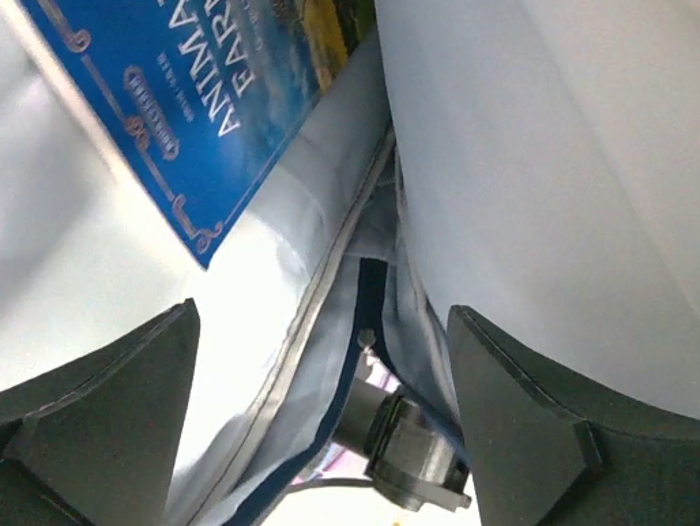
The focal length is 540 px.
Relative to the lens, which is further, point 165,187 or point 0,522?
point 165,187

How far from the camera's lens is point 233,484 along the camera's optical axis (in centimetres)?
25.2

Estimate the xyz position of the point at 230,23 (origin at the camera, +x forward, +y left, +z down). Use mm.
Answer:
(218, 50, -100)

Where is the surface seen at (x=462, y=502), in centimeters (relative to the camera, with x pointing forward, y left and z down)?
(42.2, -8.8, 18.8)

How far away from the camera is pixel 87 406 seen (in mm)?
85

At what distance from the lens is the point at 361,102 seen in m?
0.305

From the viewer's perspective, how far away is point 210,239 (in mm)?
240

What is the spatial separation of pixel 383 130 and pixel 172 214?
15.8cm

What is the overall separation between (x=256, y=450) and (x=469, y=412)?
0.171m

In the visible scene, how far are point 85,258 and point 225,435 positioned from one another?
0.112m

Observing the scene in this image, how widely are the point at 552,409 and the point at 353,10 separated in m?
0.276

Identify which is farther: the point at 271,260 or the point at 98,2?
the point at 271,260

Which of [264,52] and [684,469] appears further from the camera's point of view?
[264,52]

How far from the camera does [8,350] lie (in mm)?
186

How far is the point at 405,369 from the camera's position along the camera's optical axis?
0.991ft

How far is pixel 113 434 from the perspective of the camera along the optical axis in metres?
0.095

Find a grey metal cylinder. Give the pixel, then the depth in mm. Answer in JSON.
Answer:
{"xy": [407, 444], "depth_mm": 432}

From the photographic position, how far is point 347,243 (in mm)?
330
